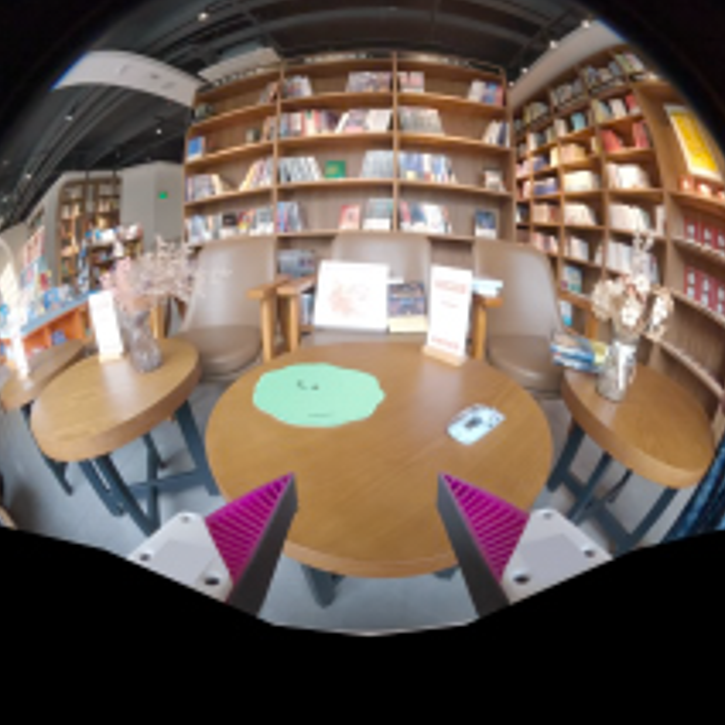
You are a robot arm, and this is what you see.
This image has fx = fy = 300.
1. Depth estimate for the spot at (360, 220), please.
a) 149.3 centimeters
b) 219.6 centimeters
b) 219.6 centimeters
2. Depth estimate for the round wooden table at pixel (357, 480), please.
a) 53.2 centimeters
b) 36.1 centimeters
b) 36.1 centimeters
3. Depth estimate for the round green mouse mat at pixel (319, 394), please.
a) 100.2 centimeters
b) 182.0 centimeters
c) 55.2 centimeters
c) 55.2 centimeters
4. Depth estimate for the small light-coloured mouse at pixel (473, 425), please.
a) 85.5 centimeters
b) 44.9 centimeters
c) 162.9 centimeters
b) 44.9 centimeters
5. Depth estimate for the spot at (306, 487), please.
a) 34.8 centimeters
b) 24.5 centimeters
a) 34.8 centimeters
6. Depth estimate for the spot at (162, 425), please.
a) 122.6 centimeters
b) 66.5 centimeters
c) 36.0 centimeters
a) 122.6 centimeters
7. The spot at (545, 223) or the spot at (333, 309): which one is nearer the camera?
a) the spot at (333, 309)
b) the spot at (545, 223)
a) the spot at (333, 309)
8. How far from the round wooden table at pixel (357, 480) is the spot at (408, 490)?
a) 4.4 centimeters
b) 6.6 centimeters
b) 6.6 centimeters
